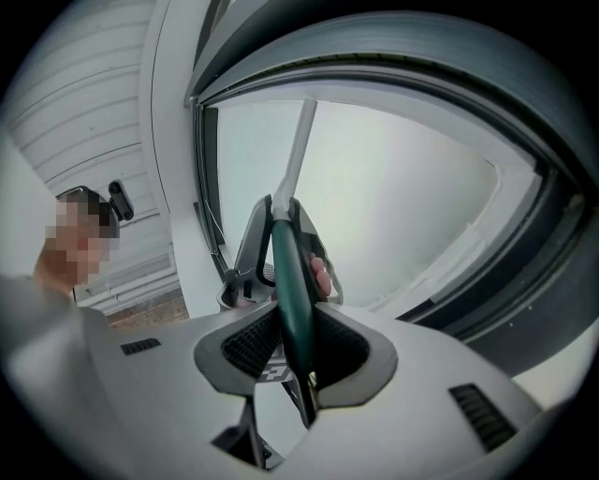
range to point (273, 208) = 13.1 cm
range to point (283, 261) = 10.7 cm
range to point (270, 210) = 12.7 cm
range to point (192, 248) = 87.9 cm
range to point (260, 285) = 15.0 cm
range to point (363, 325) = 6.2 cm
